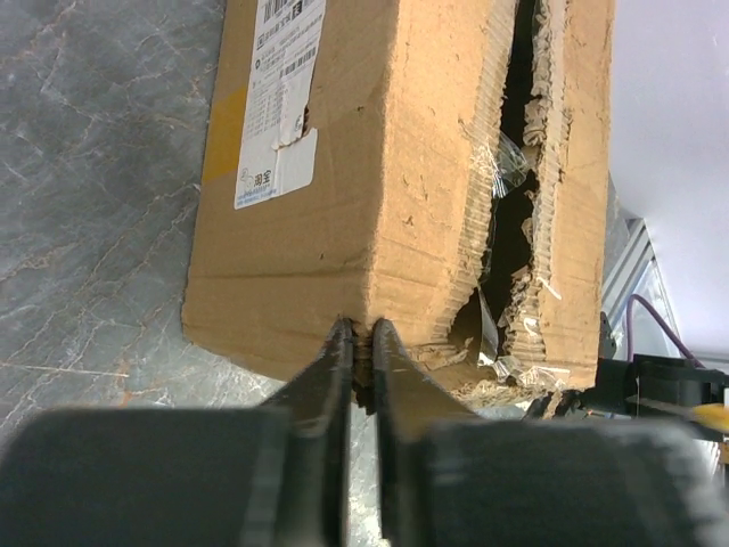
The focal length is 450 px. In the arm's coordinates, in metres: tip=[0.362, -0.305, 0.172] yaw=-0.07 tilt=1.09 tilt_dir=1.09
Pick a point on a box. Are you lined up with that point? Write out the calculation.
Box: at (350, 207)
Where the gripper would land if lowered straight down: (209, 324)
Gap right in the picture ≈ -0.008 m (as if seen from straight overhead; perspective puts the point's pixel right of the landing spot)
Gap up in the picture ≈ 0.041 m
Picture right, in the arm's axes = (cos(yaw), sin(yaw)) = (cos(-0.07), sin(-0.07)) = (0.998, -0.070)
Picture up, in the arm's axes = (-sin(yaw), cos(yaw)) = (0.070, 0.998)
Move = gap right * picture right + gap up * picture up = -0.008 * (0.998, -0.070) + 0.041 * (0.070, 0.998) = (-0.005, 0.041) m
Target = tip + move = (0.362, -0.305) + (-0.005, 0.041) = (0.357, -0.264) m
Distance to move = sqrt((-0.005)^2 + 0.041^2) = 0.041 m
Lined up (within 0.02 m)? 0.041 >= 0.02, so no
